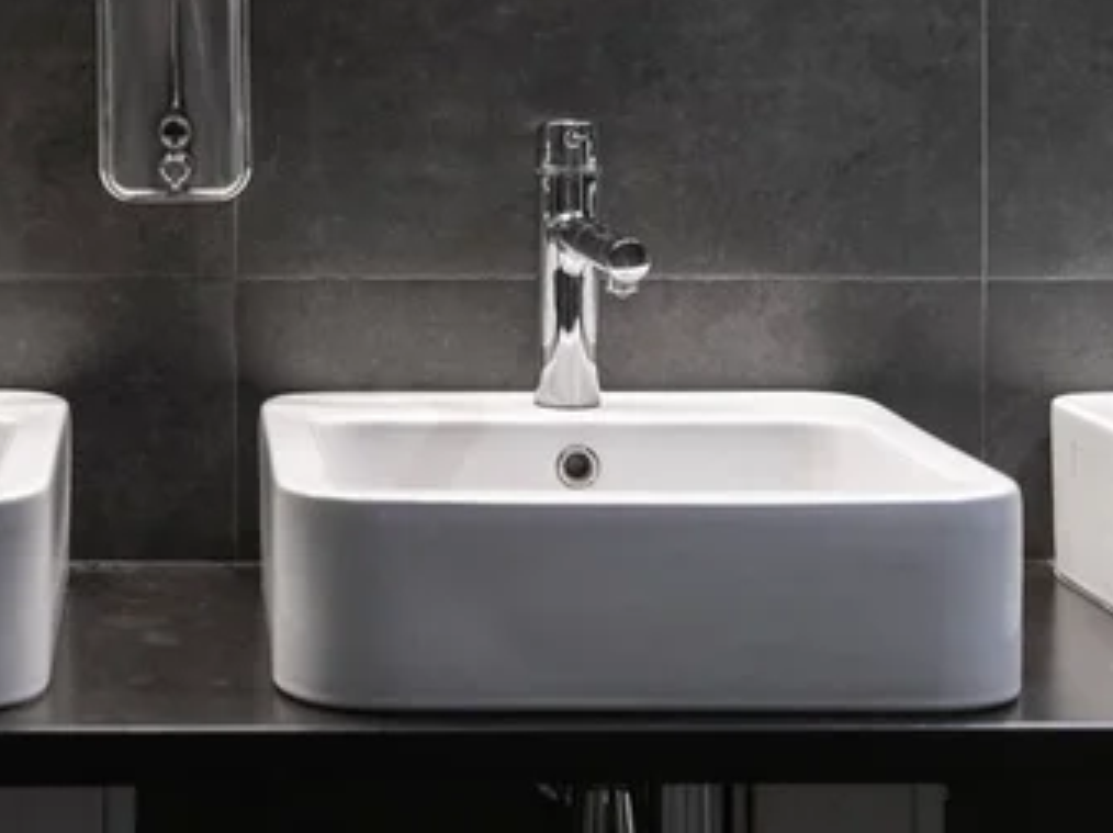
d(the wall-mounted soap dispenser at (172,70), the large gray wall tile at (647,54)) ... 0.38 m
